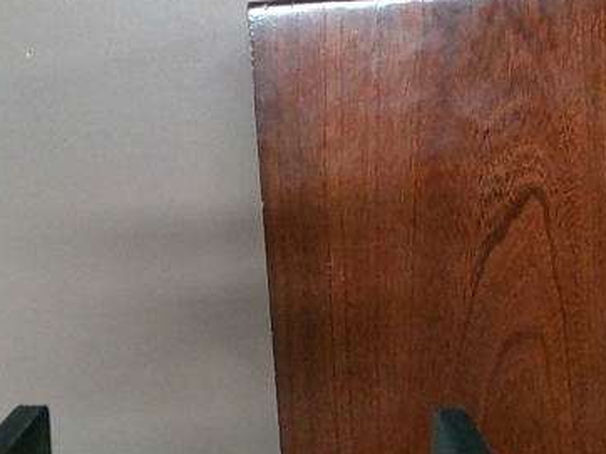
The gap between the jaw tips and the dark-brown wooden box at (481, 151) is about 25 cm.
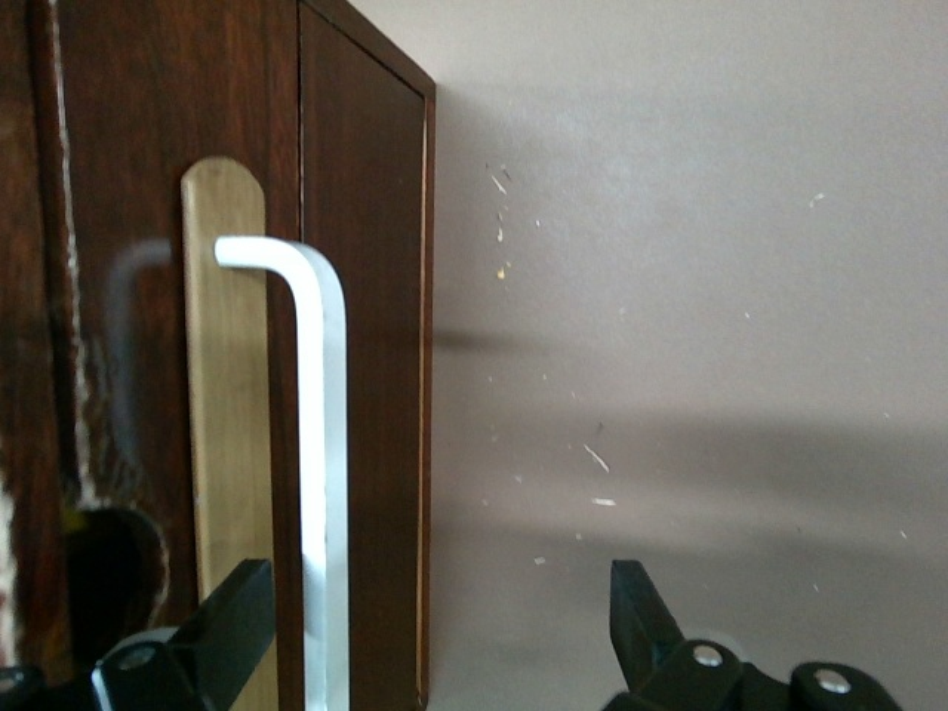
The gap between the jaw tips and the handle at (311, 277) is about 9 cm.
